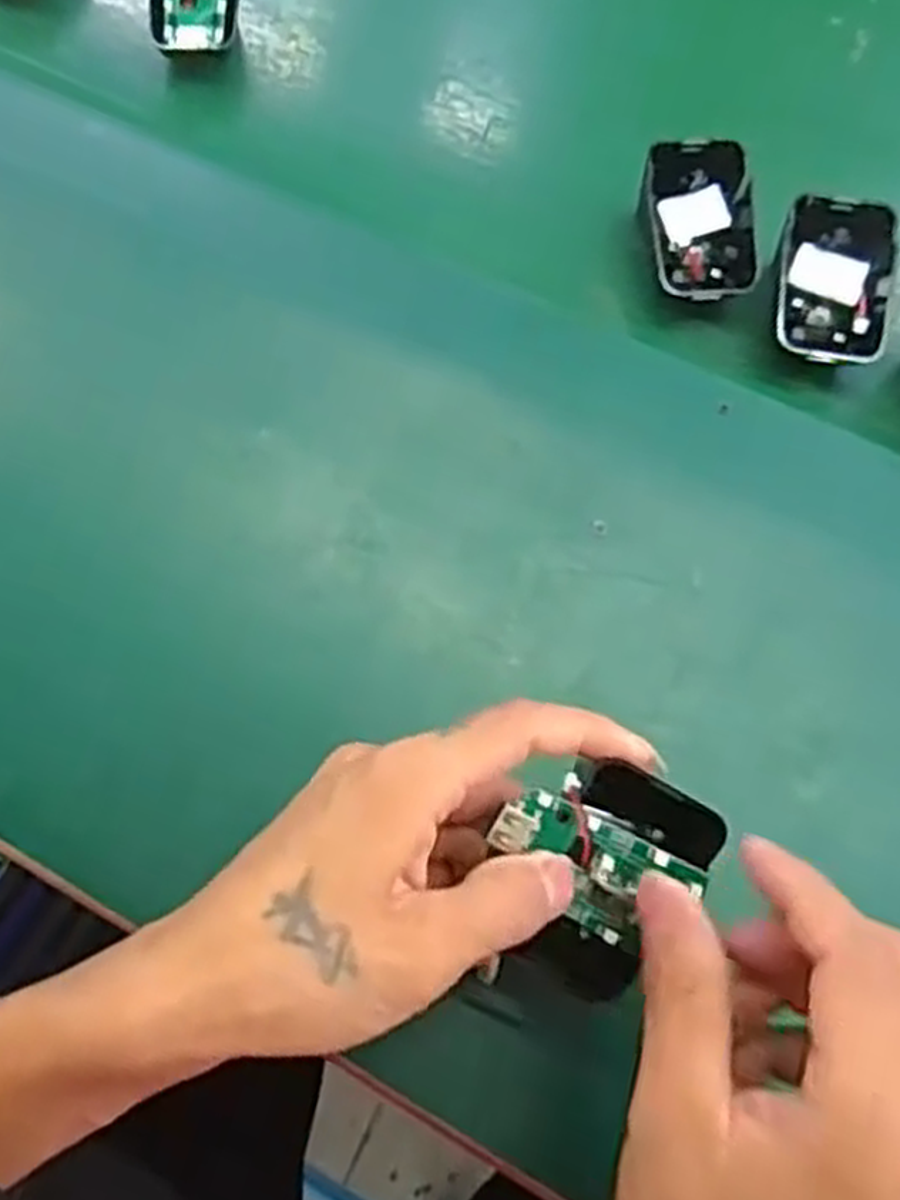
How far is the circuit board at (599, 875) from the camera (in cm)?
30.2
